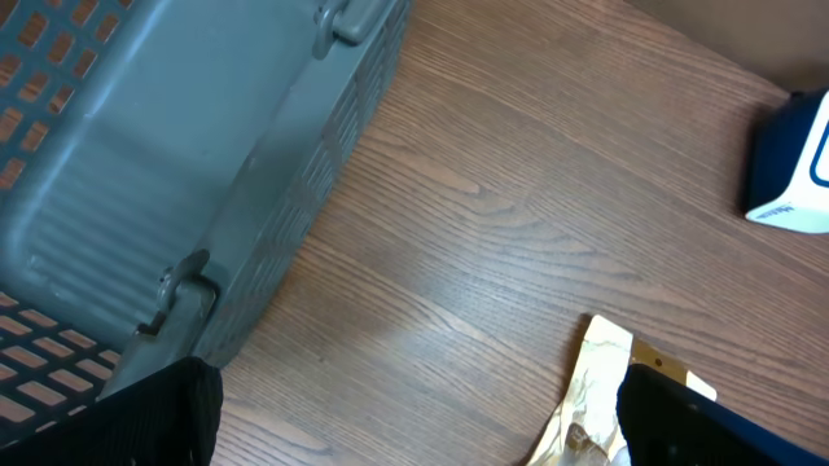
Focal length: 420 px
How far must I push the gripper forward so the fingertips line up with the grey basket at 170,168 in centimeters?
30.3
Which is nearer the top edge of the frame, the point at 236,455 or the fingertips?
the fingertips
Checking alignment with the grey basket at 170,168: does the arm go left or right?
left
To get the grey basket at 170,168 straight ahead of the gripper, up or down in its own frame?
down
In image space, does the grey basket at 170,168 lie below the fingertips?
no
